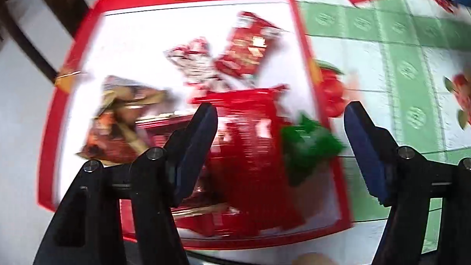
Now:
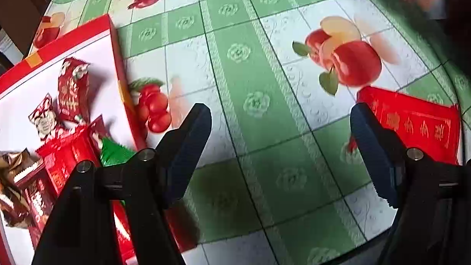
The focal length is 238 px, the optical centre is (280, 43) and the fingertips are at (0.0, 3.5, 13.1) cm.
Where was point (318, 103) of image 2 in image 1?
[453, 131]
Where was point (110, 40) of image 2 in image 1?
[289, 10]
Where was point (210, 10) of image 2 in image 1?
[384, 23]
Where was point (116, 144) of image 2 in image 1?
[308, 120]
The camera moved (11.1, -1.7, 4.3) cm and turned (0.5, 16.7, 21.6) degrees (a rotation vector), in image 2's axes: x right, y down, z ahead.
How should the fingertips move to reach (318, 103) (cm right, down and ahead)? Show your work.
Match in image 1: (453, 131)
Lens distortion: too large to triangulate
Depth by eye ≈ 19.1 cm
Right of the camera ≈ 3.1 cm
Down from the camera ≈ 5.0 cm
From the fingertips = (right, down, depth) - fingertips = (3.1, 5.0, 19.1) - (0.0, 3.5, 13.1) = (3.1, 1.5, 6.0) cm
Between the fingers? no
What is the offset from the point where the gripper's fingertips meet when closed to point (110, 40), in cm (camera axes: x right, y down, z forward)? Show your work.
Match in image 1: (289, 10)
Lens distortion: too large to triangulate
Depth by eye ≈ 23.0 cm
Right of the camera ≈ -20.2 cm
Down from the camera ≈ -0.3 cm
From the fingertips = (right, down, depth) - fingertips = (-20.2, -0.3, 23.0) - (0.0, 3.5, 13.1) = (-20.2, -3.8, 9.9) cm
Between the fingers? no
